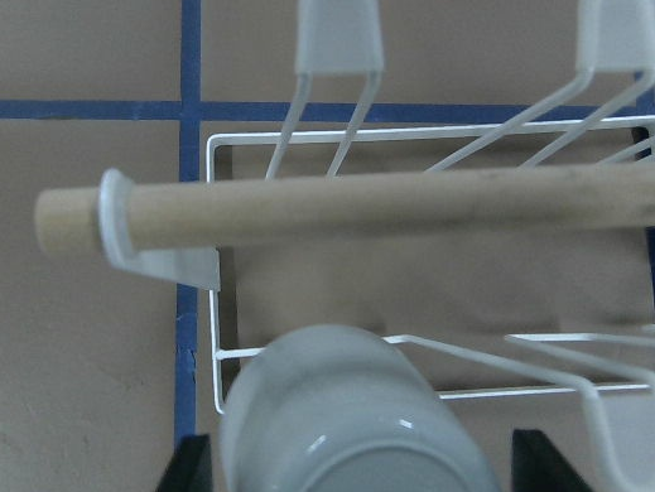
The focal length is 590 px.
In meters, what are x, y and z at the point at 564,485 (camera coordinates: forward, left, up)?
(0.121, -0.048, -0.049)

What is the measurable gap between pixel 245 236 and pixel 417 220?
0.112ft

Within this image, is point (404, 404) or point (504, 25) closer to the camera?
point (404, 404)

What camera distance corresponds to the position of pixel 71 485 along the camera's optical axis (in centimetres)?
27.1

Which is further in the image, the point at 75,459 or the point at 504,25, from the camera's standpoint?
the point at 504,25

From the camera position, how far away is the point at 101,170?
11.39 inches

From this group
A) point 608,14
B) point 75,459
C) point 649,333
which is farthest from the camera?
point 649,333

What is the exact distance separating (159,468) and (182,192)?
203 mm

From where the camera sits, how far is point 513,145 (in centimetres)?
30.3

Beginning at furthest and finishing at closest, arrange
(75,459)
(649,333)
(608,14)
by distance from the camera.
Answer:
(649,333) → (75,459) → (608,14)

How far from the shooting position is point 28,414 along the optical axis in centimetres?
27.4

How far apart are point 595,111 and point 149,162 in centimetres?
22.9

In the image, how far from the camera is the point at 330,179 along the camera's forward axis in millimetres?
118

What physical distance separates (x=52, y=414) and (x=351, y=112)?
20.6 cm

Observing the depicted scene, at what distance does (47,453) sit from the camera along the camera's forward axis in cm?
27.2

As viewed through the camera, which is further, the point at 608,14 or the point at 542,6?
the point at 542,6

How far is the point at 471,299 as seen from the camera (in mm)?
291

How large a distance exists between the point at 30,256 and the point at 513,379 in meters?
0.242

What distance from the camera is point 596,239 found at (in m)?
0.298

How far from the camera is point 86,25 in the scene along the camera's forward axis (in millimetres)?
297

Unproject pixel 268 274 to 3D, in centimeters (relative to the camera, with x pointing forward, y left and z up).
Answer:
(28.7, 2.9, -1.4)

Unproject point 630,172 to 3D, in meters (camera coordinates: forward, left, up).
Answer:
(0.119, -0.061, 0.015)

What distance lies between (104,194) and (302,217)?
0.038 metres
